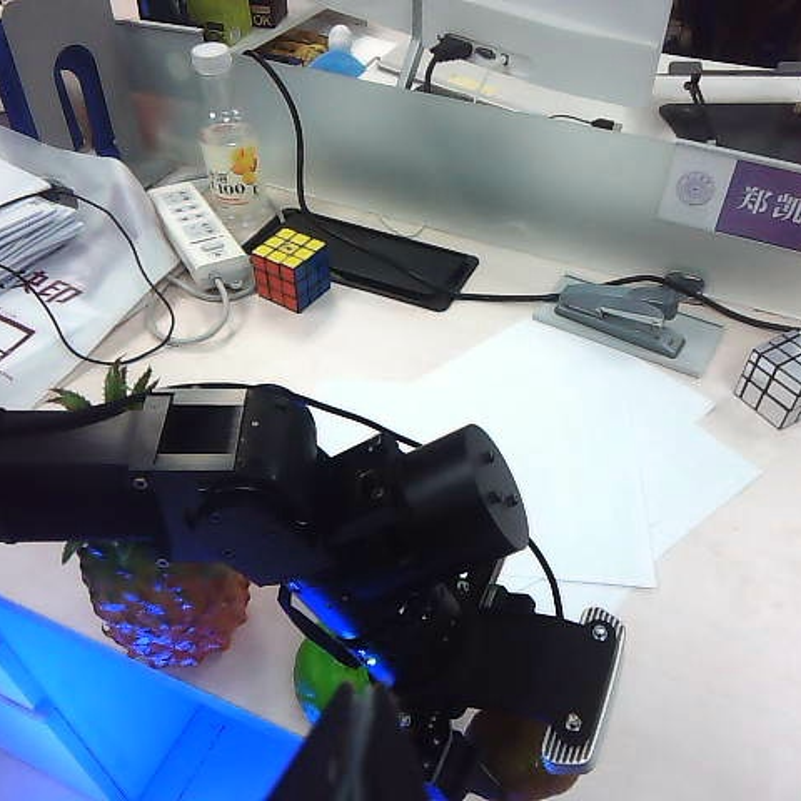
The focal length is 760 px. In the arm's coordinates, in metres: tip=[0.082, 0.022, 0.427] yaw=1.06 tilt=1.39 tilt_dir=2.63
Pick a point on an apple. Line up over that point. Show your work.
Apple: at (324, 675)
Spot straight below the gripper: below the image
Gap right in the image ≈ -0.055 m
Gap up in the image ≈ 0.187 m
Image right, in the arm's axes = (cos(yaw), sin(yaw)) = (cos(1.06), sin(1.06)) = (0.489, 0.872)
Image up, in the arm's axes = (-sin(yaw), cos(yaw)) = (-0.872, 0.489)
Move = gap right × image right + gap up × image up = -0.055 × (0.489, 0.872) + 0.187 × (-0.872, 0.489) = (-0.190, 0.043) m
Target = tip + move = (0.082, 0.022) + (-0.190, 0.043) = (-0.108, 0.065) m
Distance to move = √((-0.190)² + 0.043²) = 0.195 m
Lined up to begin with (within 0.02 m)? 0.195 ≥ 0.02, so no
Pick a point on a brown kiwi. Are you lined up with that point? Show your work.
Brown kiwi: at (509, 765)
Spot straight below the gripper: below the image
Gap right in the image ≈ 0.054 m
Gap up in the image ≈ 0.129 m
Image right, in the arm's axes = (cos(yaw), sin(yaw)) = (cos(1.06), sin(1.06)) = (0.489, 0.872)
Image up, in the arm's axes = (-sin(yaw), cos(yaw)) = (-0.872, 0.489)
Move = gap right × image right + gap up × image up = 0.054 × (0.489, 0.872) + 0.129 × (-0.872, 0.489) = (-0.086, 0.110) m
Target = tip + move = (0.082, 0.022) + (-0.086, 0.110) = (-0.004, 0.132) m
Distance to move = √((-0.086)² + 0.110²) = 0.140 m
Lined up (within 0.02 m)? 0.140 ≥ 0.02, so no
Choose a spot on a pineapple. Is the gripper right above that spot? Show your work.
Pineapple: at (154, 601)
Spot straight below the gripper: below the image
Gap right in the image ≈ -0.160 m
Gap up in the image ≈ 0.213 m
Image right, in the arm's axes = (cos(yaw), sin(yaw)) = (cos(1.06), sin(1.06)) = (0.489, 0.872)
Image up, in the arm's axes = (-sin(yaw), cos(yaw)) = (-0.872, 0.489)
Move = gap right × image right + gap up × image up = -0.160 × (0.489, 0.872) + 0.213 × (-0.872, 0.489) = (-0.264, -0.035) m
Target = tip + move = (0.082, 0.022) + (-0.264, -0.035) = (-0.182, -0.013) m
Distance to move = √((-0.264)² + (-0.035)²) = 0.266 m
Lined up (within 0.02 m)? 0.266 ≥ 0.02, so no
